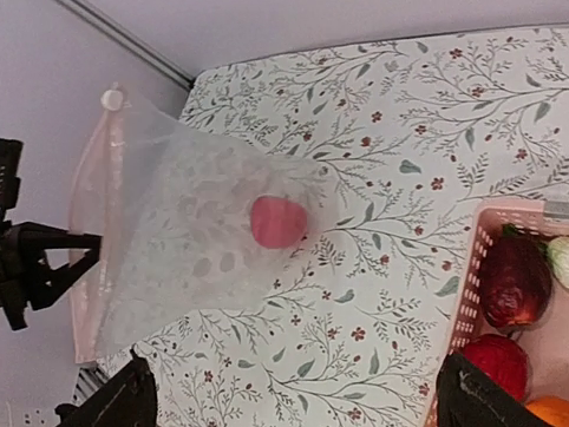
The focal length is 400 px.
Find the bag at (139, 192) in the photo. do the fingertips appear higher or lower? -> In the photo, the fingertips appear lower than the bag at (139, 192).
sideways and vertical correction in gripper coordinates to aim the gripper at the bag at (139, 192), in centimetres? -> Shift 12.8 centimetres to the left and 6.8 centimetres down.
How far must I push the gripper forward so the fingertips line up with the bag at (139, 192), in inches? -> 9.0 inches forward.
